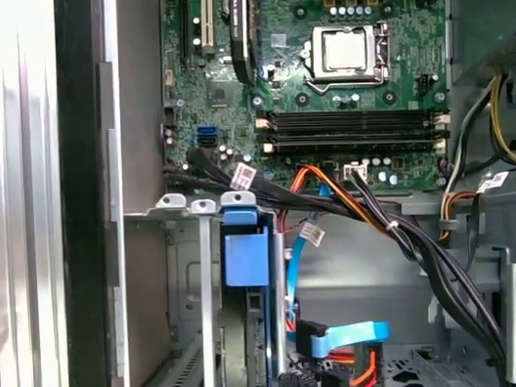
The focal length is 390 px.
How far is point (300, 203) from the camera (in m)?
0.273
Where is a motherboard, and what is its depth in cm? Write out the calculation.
Pixel: (279, 84)
Edge pixels: (164, 95), (447, 95)
Size in pixels = 447 - 164 = 283 px
True size ≈ 24.2 cm
Distance = focal length · true size / size in pixels = 390 · 24.2 / 283 = 33.3 cm
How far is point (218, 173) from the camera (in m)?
0.271
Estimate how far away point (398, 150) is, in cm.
32.9
